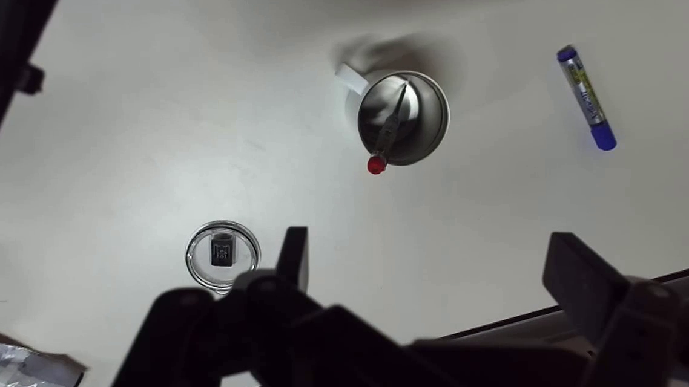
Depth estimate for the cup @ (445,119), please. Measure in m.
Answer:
0.401 m
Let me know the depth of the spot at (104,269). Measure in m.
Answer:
0.506 m
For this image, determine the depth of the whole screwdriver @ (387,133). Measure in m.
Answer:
0.407 m
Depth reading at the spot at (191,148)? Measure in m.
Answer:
0.479 m
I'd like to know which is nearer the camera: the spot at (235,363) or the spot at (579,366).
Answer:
the spot at (579,366)
